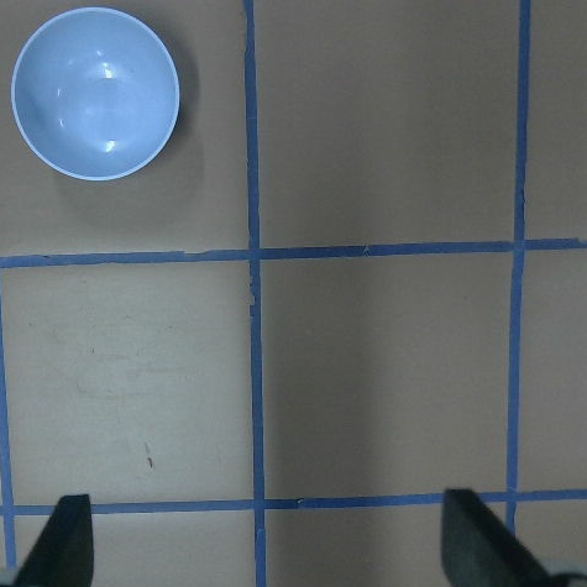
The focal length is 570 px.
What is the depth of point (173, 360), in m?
0.54
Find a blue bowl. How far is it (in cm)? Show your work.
Pixel: (95, 83)
Opposite edges: (11, 93), (178, 93)
Size in the image = 178 - 11 = 167 px
Real size ~ 13.4 cm
Distance = focal length * real size / size in the image = 570 * 13.4 / 167 = 45.7 cm
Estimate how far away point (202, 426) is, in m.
0.54
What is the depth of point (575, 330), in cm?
53.2
